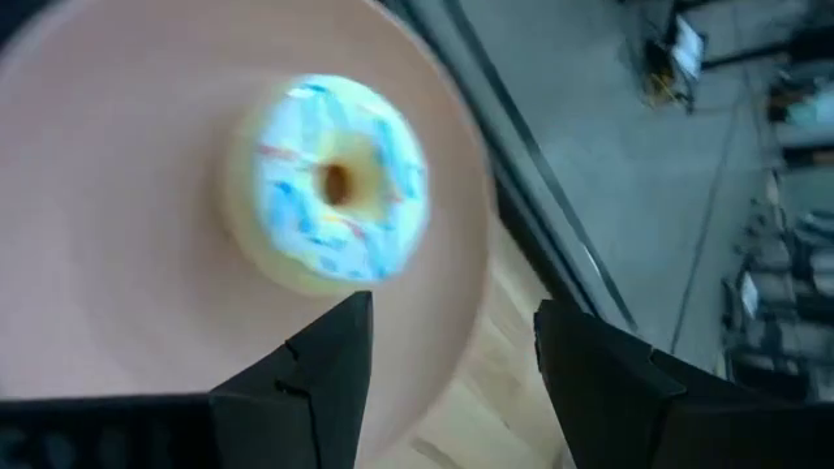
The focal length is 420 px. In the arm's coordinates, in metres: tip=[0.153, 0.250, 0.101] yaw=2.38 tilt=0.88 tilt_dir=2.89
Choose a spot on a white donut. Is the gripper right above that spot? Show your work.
White donut: pixel (326, 213)
Where the gripper would land: (278, 291)
Error right in the picture: about -0.003 m
Error up in the picture: about 0.029 m
Picture right, in the arm's axes = (cos(yaw), sin(yaw)) = (cos(2.38), sin(2.38)) = (-0.724, 0.690)
Picture up, in the arm's axes = (-sin(yaw), cos(yaw)) = (-0.690, -0.724)
Move = error right * picture right + error up * picture up = -0.003 * (-0.724, 0.690) + 0.029 * (-0.690, -0.724) = (-0.018, -0.023) m
New position = tip + move = (0.153, 0.250) + (-0.018, -0.023) = (0.135, 0.227) m
Distance to move = sqrt((-0.018)^2 + (-0.023)^2) = 0.029 m
Lined up (within 0.02 m)? 0.029 >= 0.02, so no
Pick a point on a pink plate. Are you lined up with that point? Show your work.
Pink plate: pixel (143, 313)
Where the gripper would land: (278, 291)
Error right in the picture: about -0.048 m
Error up in the picture: about -0.005 m
Picture right, in the arm's axes = (cos(yaw), sin(yaw)) = (cos(2.38), sin(2.38)) = (-0.724, 0.690)
Picture up, in the arm's axes = (-sin(yaw), cos(yaw)) = (-0.690, -0.724)
Move = error right * picture right + error up * picture up = -0.048 * (-0.724, 0.690) + (-0.005) * (-0.690, -0.724) = (0.038, -0.029) m
New position = tip + move = (0.153, 0.250) + (0.038, -0.029) = (0.191, 0.221) m
Distance to move = sqrt(0.038^2 + (-0.029)^2) = 0.048 m
Lined up (within 0.02 m)? 0.048 >= 0.02, so no
